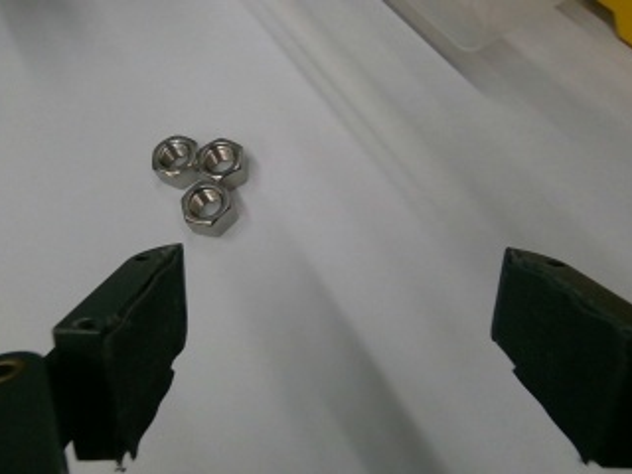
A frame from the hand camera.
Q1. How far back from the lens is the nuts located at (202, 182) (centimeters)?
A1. 18.6

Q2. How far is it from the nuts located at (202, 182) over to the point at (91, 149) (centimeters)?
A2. 7.6

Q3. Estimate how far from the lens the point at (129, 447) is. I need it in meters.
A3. 0.068

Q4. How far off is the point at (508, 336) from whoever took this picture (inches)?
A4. 3.7

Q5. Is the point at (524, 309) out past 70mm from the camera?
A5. yes

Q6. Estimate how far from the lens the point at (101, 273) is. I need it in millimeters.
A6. 188

